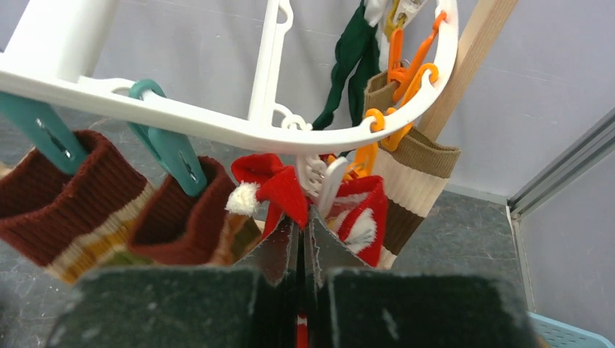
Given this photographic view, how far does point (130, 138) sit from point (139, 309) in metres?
0.666

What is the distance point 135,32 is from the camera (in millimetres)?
525

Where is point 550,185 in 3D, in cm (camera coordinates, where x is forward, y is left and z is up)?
(52.0, -40.9, -1.8)

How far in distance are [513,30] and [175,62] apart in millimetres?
516

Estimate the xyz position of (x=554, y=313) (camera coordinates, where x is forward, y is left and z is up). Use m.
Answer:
(0.466, -0.373, -0.208)

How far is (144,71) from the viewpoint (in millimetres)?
585

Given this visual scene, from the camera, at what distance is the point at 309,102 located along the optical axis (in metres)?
0.542

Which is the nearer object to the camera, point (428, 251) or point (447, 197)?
point (428, 251)

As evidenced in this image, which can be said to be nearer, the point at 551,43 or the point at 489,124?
the point at 551,43

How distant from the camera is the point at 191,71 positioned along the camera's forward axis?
55.8 cm

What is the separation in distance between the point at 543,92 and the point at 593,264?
0.799ft

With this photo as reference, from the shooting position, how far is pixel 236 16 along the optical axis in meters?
0.458

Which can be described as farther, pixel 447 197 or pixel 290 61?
pixel 447 197

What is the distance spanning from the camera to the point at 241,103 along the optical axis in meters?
0.584

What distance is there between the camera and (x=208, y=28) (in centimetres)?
48.5

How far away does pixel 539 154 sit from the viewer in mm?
509

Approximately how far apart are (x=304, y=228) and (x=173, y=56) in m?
0.537

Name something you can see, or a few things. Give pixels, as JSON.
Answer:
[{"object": "white clip", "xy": [319, 177]}, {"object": "red sock", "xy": [359, 217]}, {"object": "maroon socks", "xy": [65, 203]}]
